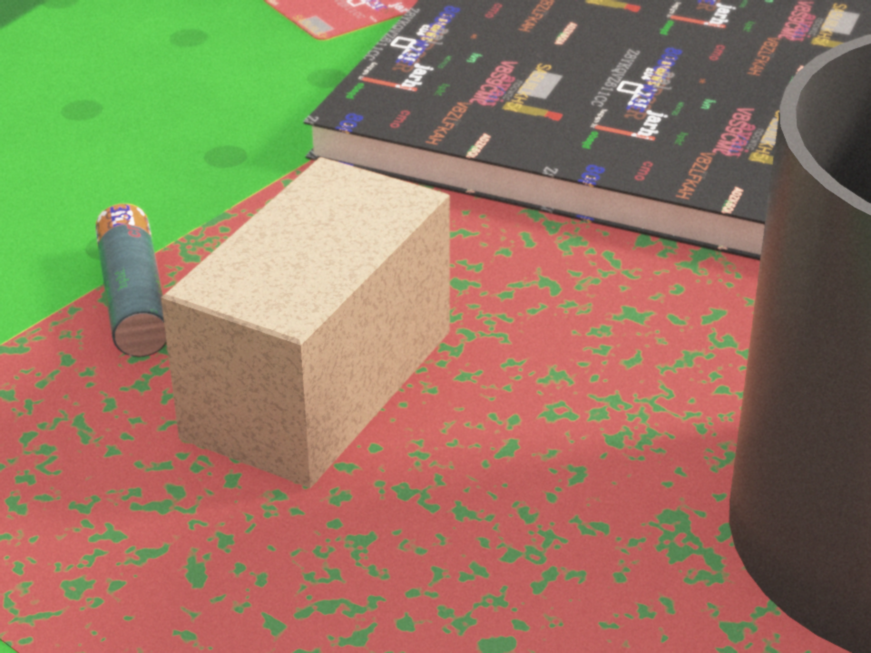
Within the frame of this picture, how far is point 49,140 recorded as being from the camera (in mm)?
524

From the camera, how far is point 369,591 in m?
0.374

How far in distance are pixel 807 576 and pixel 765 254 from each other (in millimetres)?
67

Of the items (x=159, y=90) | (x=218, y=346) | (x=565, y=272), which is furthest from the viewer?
(x=159, y=90)

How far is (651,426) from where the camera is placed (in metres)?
0.417

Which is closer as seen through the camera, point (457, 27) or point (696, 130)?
point (696, 130)

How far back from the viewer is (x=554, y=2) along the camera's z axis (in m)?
0.564

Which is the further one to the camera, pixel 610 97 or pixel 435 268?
pixel 610 97

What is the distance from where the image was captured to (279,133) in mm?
526

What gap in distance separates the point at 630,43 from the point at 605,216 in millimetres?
82

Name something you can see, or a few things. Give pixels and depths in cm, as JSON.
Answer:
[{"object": "box", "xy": [309, 318], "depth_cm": 38.0}]

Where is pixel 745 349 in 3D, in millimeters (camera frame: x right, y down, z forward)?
(77, 6, 440)

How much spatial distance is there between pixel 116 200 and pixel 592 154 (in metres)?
0.134

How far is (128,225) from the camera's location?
46.1 centimetres

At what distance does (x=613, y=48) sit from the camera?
1.770 feet

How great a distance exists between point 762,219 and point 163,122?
18.4 cm

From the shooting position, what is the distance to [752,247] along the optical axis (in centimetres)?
47.1

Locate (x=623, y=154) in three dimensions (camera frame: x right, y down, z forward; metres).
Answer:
(0.052, -0.048, 0.490)
